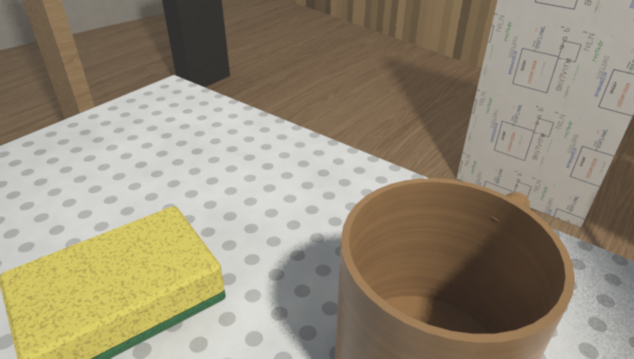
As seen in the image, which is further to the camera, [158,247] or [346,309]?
[158,247]

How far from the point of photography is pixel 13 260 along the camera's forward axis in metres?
0.279

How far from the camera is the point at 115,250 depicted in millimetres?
248

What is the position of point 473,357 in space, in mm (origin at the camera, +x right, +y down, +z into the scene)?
(49, 56, 147)

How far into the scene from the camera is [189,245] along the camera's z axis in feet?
0.825

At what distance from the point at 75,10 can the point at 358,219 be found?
132.88 inches

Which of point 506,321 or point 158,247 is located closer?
point 506,321

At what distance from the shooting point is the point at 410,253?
23.4 centimetres

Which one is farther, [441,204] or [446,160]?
[446,160]

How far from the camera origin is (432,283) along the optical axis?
0.246m

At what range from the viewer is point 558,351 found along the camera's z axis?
0.761ft

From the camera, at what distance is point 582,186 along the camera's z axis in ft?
4.940

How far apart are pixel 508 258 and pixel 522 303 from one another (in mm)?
20

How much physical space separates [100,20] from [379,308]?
3.476 m

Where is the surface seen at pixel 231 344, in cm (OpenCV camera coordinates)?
(-4.3, 8.2, 23.4)

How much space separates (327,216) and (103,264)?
5.42 inches

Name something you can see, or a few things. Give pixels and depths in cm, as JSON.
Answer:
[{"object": "mug", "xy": [448, 274], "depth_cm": 23.9}]

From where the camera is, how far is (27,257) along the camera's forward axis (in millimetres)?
281
